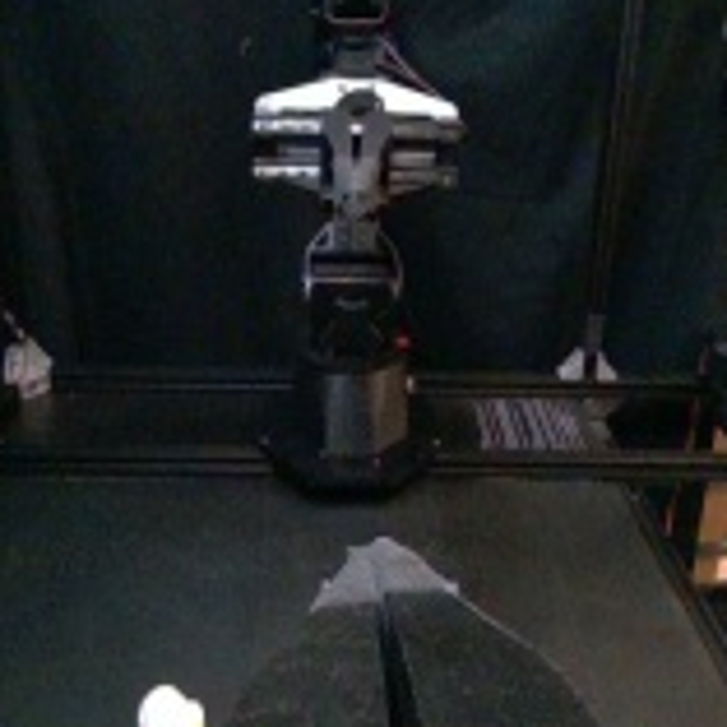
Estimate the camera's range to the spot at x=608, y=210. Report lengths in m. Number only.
1.030
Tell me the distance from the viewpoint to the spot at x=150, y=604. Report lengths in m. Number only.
0.681
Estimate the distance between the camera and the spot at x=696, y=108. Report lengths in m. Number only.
1.017
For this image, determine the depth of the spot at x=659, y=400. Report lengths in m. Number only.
1.030
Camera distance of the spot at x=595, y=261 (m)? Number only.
1.053
